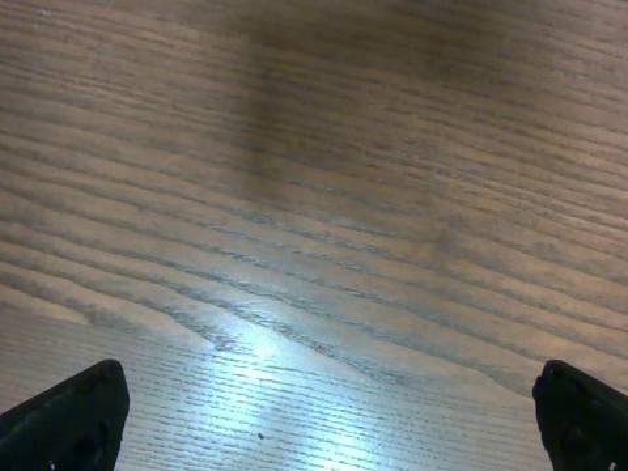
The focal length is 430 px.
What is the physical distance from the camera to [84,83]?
19.1 centimetres

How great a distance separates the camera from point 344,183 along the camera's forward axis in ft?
0.64

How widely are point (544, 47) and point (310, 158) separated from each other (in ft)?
0.38

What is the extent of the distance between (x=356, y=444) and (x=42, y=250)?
0.580 feet

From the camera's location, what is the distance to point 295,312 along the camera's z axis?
0.20 m

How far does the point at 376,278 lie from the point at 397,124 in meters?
0.07

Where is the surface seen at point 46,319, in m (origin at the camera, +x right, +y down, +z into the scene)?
(-0.128, 0.040, 0.206)

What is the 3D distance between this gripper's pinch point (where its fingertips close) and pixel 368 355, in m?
0.11

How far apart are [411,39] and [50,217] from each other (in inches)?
7.20

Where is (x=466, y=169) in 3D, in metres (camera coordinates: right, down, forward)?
(0.070, -0.030, 0.191)

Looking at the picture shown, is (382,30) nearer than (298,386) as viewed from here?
Yes

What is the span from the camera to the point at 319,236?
19.7 centimetres

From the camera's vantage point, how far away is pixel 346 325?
0.20 meters

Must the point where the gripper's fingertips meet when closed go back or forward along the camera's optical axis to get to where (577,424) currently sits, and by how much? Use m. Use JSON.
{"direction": "back", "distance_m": 0.020}

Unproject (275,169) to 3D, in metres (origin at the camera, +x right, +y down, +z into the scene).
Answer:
(-0.017, -0.030, 0.194)

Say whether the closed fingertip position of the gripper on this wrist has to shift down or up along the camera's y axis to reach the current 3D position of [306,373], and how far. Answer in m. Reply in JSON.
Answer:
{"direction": "down", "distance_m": 0.033}

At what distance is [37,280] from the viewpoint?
20.3 centimetres

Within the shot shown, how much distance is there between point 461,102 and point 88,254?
0.607 feet

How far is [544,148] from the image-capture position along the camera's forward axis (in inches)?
7.44

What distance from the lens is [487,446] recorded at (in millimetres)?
207

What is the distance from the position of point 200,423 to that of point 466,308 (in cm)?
14.1

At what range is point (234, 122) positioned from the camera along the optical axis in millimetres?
192

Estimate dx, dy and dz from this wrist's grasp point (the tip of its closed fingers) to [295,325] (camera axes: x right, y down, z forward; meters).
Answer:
(-0.011, 0.009, 0.107)
